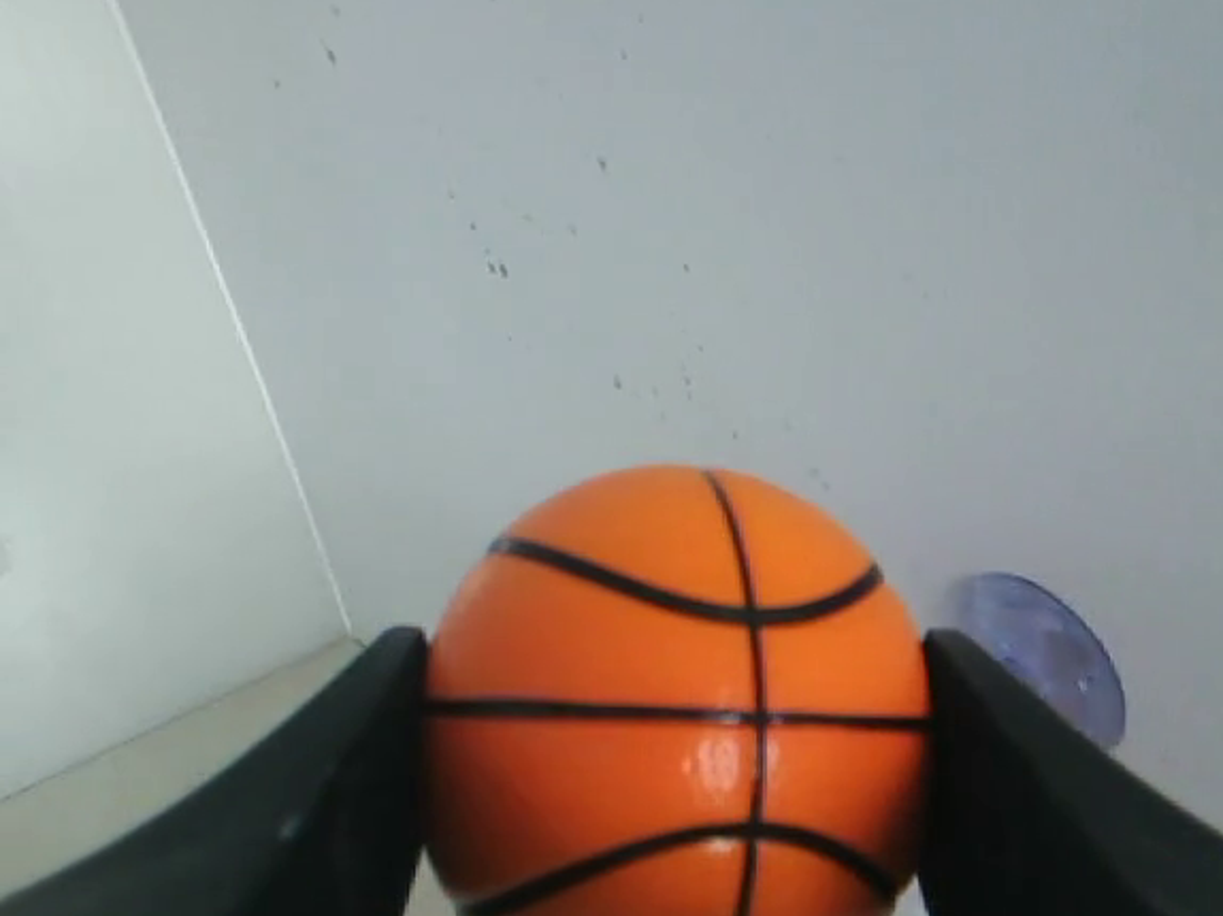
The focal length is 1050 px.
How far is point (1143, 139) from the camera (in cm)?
16.4
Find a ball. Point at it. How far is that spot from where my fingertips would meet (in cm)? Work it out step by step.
Where the fingertips would meet: pixel (674, 705), depth: about 12.0 cm
Ball: pixel (678, 680), depth: about 9.3 cm
Forward = object depth - fingertip depth = 9.3 - 12.0 = -2.7 cm
Right of the fingertips: about 0.1 cm
Down from the fingertips: about -0.9 cm
Total distance = sqrt(forward^2 + right^2 + down^2) = sqrt((-2.7)^2 + 0.1^2 + (-0.9)^2) = 2.8 cm
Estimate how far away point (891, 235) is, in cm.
21.4
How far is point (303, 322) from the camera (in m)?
0.63
